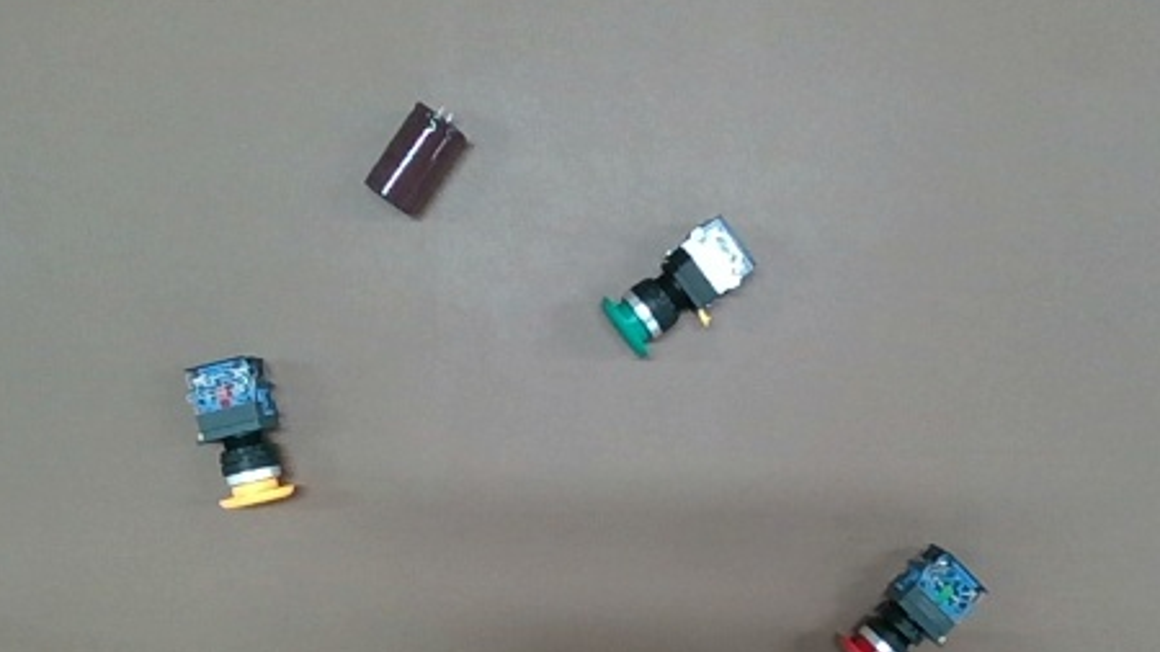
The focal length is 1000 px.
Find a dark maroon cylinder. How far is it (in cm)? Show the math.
Position in the image: (426, 145)
Edge pixels: (390, 199), (448, 115)
Size in the image = √((448 − 390)² + (199 − 115)²) = 102 px
True size ≈ 5.3 cm
Depth = focal length × true size ÷ size in the image = 1000 × 5.3 ÷ 102 = 52.0 cm
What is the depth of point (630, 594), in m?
0.568
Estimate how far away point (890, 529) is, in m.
0.563
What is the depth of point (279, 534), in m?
0.562
